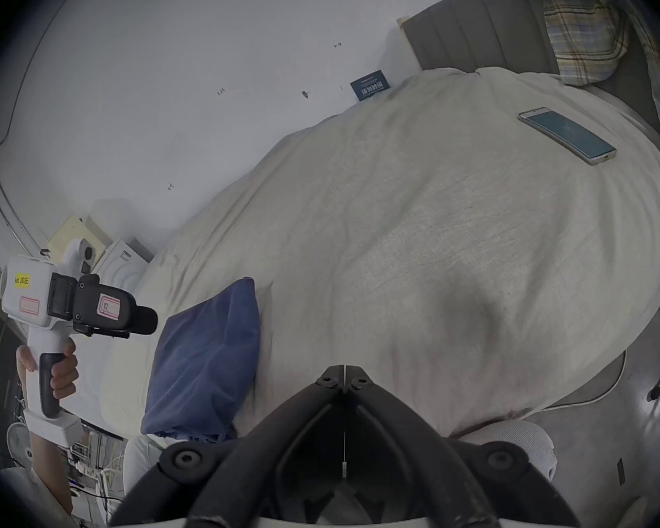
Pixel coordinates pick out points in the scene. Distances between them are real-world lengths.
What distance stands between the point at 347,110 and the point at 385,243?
0.984 meters

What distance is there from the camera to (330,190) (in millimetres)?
367

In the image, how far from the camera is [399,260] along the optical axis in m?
0.205

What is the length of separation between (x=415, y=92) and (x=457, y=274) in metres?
0.635

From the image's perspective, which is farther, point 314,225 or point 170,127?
point 170,127

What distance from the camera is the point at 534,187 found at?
159mm

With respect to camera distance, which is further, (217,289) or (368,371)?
(217,289)

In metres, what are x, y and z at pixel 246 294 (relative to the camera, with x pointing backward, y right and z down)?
(-0.257, -0.100, 0.036)

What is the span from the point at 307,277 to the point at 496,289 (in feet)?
0.641

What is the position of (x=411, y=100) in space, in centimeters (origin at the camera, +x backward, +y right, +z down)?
(-47.1, 21.0, -43.8)

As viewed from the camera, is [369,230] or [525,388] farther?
[369,230]

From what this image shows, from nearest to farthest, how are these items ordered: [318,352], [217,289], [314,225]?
[318,352] → [314,225] → [217,289]

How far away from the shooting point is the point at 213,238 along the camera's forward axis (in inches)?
22.53

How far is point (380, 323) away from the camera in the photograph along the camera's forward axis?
0.586ft

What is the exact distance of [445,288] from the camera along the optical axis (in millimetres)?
163

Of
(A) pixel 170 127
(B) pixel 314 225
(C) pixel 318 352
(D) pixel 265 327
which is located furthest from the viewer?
(A) pixel 170 127

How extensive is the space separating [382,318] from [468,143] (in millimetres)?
273

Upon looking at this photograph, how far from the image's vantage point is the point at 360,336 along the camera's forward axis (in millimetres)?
181

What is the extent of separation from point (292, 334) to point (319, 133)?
761 millimetres

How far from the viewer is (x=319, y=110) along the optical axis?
3.236ft

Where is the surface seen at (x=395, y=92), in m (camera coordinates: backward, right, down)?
(-0.615, 0.216, -0.594)

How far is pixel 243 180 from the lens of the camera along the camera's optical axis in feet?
3.051

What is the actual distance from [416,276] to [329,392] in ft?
0.443
